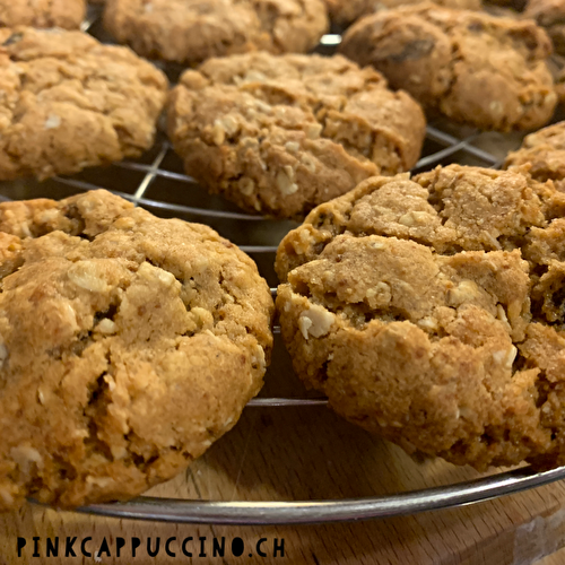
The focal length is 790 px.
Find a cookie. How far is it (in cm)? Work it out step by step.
Position in the image: (290, 130)
Edges: (168, 128), (424, 132)
Size in the image = √((424 − 168)² + (132 − 128)²) = 256 px
Physical size ≈ 6.8 cm
Depth = focal length × physical size / size in the image = 790 × 6.8 / 256 = 21.0 cm
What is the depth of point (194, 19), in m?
0.238
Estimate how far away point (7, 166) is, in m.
0.201
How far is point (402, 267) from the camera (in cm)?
16.4
